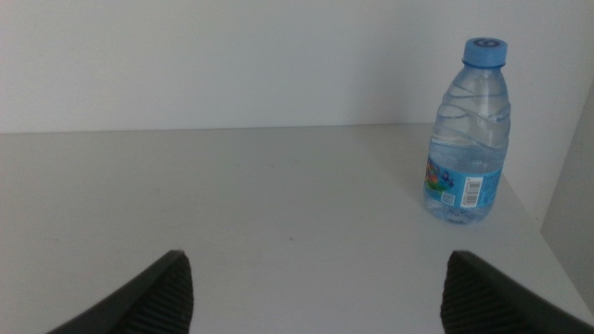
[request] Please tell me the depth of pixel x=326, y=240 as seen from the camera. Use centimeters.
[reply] 39.6 cm
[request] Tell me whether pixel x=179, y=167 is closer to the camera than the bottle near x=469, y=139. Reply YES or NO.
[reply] NO
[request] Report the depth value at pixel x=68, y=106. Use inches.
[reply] 22.4 in
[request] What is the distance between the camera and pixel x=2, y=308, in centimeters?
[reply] 34.0 cm
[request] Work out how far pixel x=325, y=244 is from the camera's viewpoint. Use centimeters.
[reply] 39.1 cm
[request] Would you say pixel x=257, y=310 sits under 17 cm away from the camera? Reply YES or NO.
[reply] NO
